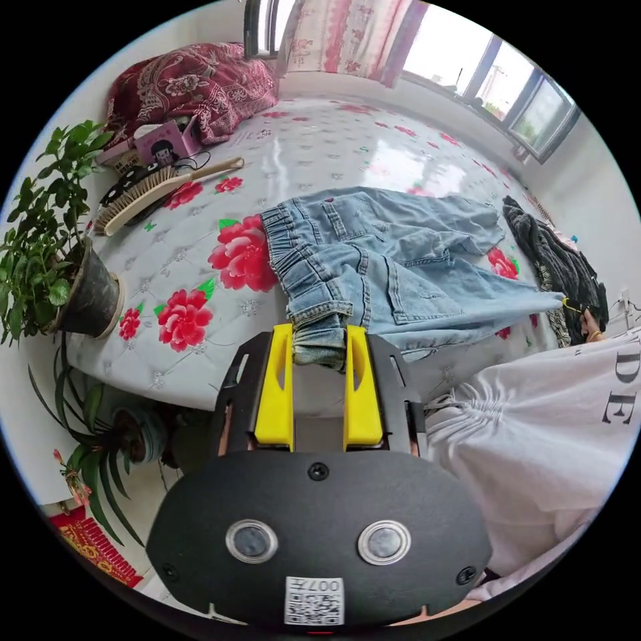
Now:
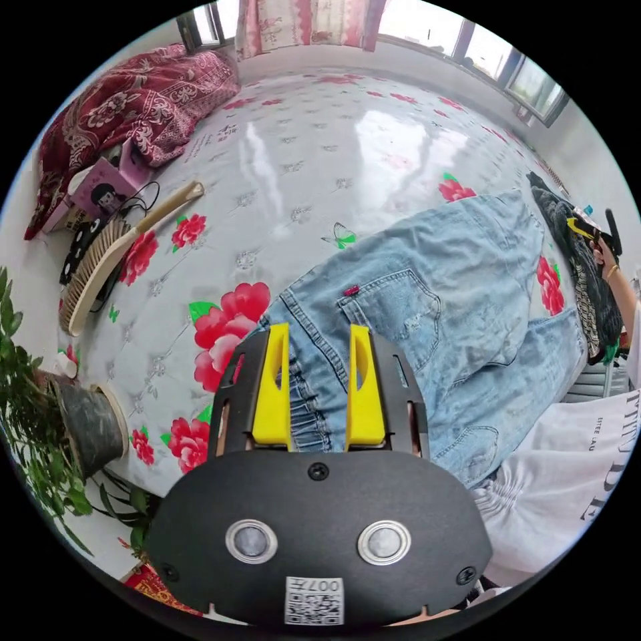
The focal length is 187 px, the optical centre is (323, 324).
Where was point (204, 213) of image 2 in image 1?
[242, 177]
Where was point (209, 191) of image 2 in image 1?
[247, 166]
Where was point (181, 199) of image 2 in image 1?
[227, 166]
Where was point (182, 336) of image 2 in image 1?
[207, 237]
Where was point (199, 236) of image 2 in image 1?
[236, 188]
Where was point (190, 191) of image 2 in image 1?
[234, 162]
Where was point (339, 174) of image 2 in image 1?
[334, 171]
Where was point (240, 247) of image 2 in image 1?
[262, 196]
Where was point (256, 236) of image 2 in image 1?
[274, 192]
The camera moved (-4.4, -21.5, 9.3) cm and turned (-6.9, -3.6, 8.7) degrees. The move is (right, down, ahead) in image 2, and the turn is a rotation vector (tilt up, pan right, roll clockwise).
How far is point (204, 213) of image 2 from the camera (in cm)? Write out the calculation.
Match in image 1: (242, 177)
Lens distortion: too large to triangulate
Depth ≈ 27.9 cm
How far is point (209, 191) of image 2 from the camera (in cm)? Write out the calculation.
Match in image 1: (247, 166)
Lens distortion: too large to triangulate
Depth ≈ 28.9 cm
